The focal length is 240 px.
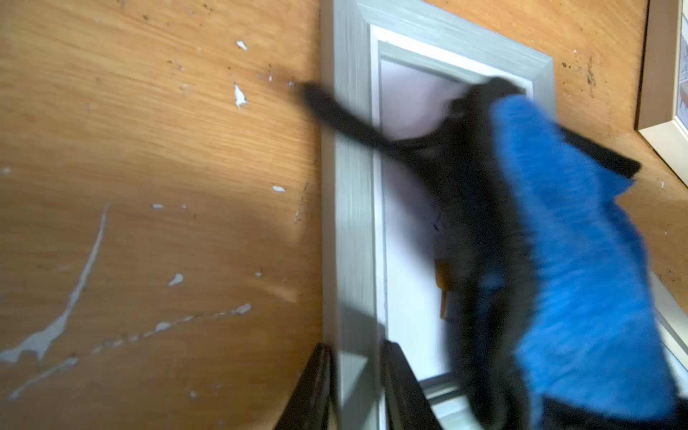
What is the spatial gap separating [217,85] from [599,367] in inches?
7.33

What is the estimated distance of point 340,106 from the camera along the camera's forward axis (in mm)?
101

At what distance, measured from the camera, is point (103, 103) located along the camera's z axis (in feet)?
0.273

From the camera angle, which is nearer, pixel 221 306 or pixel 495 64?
pixel 221 306

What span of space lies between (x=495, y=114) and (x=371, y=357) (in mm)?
104

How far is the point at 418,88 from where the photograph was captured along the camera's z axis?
4.93 inches

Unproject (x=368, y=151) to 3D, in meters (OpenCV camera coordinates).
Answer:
(0.009, -0.025, 0.103)

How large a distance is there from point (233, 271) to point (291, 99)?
72 millimetres

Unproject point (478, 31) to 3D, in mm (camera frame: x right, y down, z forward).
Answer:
(74, -97, 135)

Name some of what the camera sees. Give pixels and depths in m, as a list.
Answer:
- bunched blue cloth (577, 261): 0.092 m

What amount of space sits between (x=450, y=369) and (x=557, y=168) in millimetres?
102

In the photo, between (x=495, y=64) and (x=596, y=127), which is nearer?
(x=495, y=64)

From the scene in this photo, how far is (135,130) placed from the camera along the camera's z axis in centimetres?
8.6

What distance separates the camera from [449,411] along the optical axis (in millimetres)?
117

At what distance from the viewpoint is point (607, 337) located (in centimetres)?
9.5

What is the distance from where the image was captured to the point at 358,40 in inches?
4.23

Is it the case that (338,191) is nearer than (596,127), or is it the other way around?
(338,191)

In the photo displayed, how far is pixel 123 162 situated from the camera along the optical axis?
8.4cm
